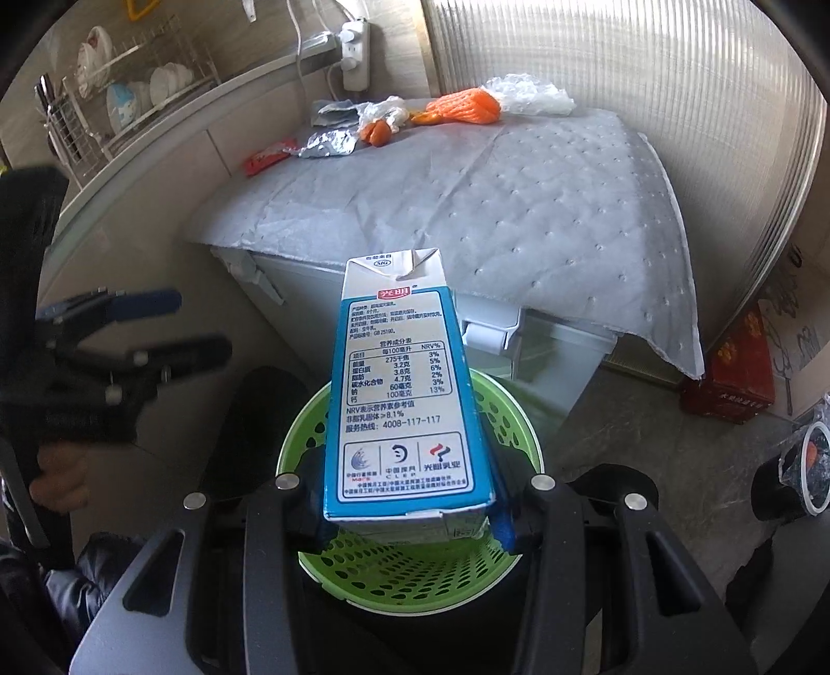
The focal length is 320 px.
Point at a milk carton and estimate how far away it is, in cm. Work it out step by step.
Position in the image: (402, 405)
Edges: (331, 397), (474, 397)
Size in the image = 474 - 331 = 143 px
Actual size ≈ 3.9 cm
Distance from the camera = focal length × actual size / size in the image = 320 × 3.9 / 143 = 8.7 cm
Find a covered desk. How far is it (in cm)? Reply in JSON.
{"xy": [519, 207], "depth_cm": 20.7}
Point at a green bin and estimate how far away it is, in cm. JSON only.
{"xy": [415, 566], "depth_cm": 37.6}
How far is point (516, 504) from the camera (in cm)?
6.8
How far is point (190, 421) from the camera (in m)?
0.457
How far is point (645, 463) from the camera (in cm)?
67.5
